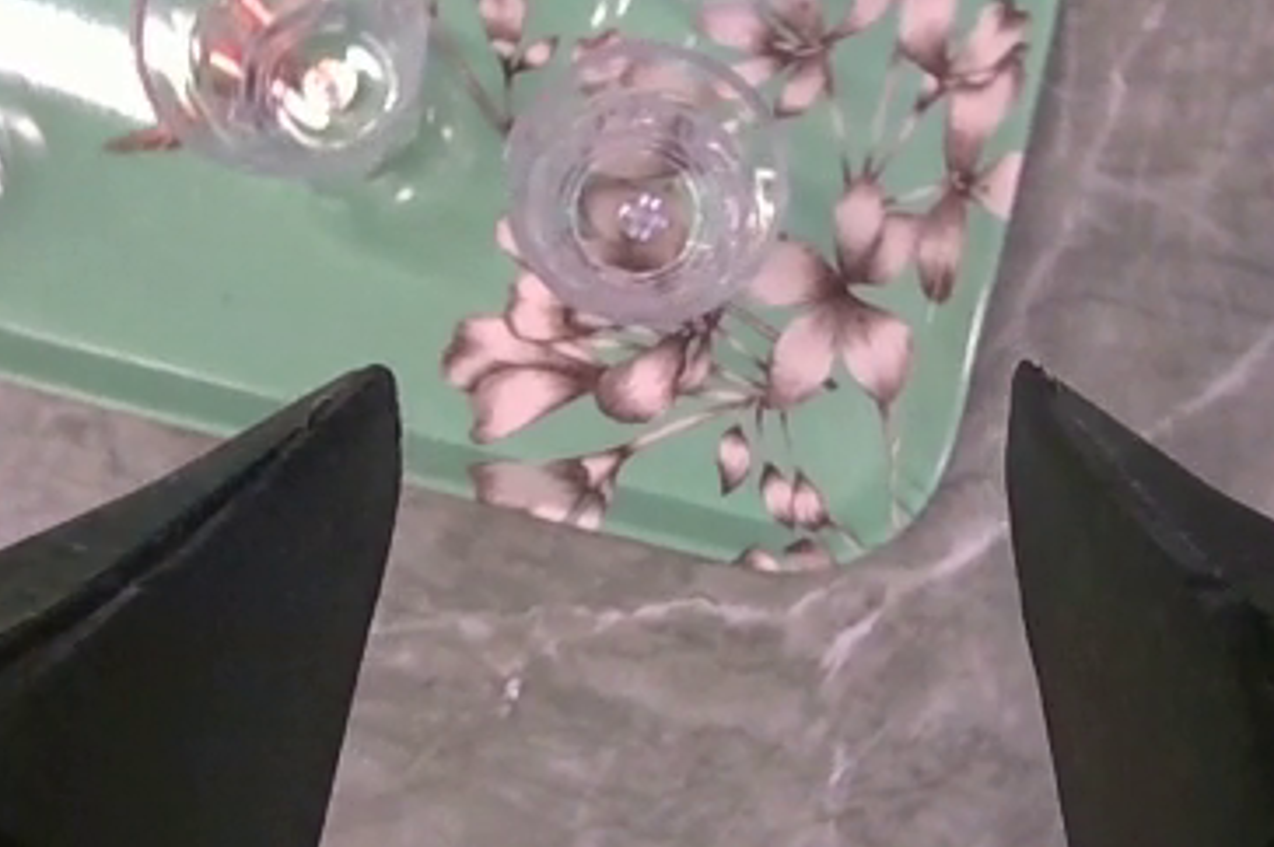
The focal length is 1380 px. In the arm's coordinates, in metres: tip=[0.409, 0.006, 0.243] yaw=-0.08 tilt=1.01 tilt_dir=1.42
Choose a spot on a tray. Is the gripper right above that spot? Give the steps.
Tray: at (162, 285)
Spot straight below the gripper: (643, 411)
Error right in the picture ≈ -0.127 m
Error up in the picture ≈ 0.032 m
Picture right, in the arm's axes = (cos(yaw), sin(yaw)) = (cos(-0.08), sin(-0.08)) = (0.997, -0.080)
Picture up, in the arm's axes = (-sin(yaw), cos(yaw)) = (0.080, 0.997)
Move = error right · picture right + error up · picture up = -0.127 · (0.997, -0.080) + 0.032 · (0.080, 0.997) = (-0.124, 0.042) m
Target = tip + move = (0.409, 0.006) + (-0.124, 0.042) = (0.285, 0.048) m
Distance to move = √((-0.124)² + 0.042²) = 0.131 m
Lined up (within 0.02 m)? 0.131 ≥ 0.02, so no
